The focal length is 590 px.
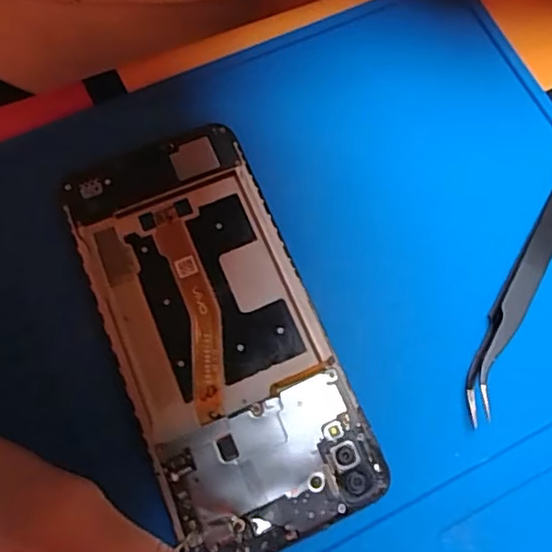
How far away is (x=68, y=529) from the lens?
0.464ft

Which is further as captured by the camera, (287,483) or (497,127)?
(497,127)

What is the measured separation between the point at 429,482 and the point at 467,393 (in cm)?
3.3

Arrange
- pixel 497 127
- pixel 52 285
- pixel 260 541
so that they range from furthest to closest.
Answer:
1. pixel 497 127
2. pixel 52 285
3. pixel 260 541

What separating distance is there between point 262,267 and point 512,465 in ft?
0.368

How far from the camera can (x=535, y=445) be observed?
20.6 cm

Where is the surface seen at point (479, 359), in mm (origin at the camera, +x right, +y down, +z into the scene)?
(74, 30, 213)

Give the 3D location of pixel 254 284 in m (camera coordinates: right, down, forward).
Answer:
(-0.008, 0.003, 0.218)

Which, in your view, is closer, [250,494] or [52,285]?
[250,494]

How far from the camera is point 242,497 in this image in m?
0.194

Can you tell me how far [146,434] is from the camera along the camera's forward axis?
0.201 metres

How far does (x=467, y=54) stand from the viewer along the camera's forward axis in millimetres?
252

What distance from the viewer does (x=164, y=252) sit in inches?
8.74

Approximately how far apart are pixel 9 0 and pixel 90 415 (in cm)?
26.7

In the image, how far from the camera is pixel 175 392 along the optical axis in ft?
0.680

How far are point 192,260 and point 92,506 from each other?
0.097 metres

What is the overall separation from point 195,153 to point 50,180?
0.186 feet

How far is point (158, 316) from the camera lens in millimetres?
215

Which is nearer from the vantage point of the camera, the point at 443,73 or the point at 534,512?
the point at 534,512

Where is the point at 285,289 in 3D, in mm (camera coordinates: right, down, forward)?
(3, 5, 217)

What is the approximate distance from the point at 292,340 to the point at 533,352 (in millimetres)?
90

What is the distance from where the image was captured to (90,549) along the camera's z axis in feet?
0.459

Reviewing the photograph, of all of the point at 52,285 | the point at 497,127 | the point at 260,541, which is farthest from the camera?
the point at 497,127
